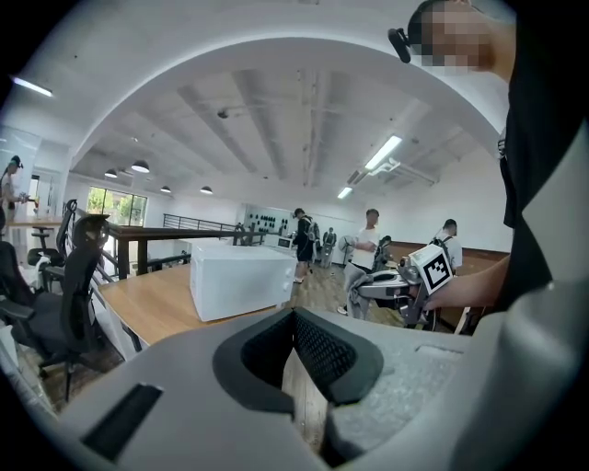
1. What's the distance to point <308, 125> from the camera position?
Approximately 2.45 m.
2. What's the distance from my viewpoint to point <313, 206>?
Approximately 5.88 m.
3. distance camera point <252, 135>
Approximately 3.40 m.
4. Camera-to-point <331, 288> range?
Approximately 3.41 m.
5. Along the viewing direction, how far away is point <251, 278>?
Approximately 0.55 m.
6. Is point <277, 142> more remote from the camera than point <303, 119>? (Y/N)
Y.
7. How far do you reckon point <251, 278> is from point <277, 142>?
Approximately 4.21 m.
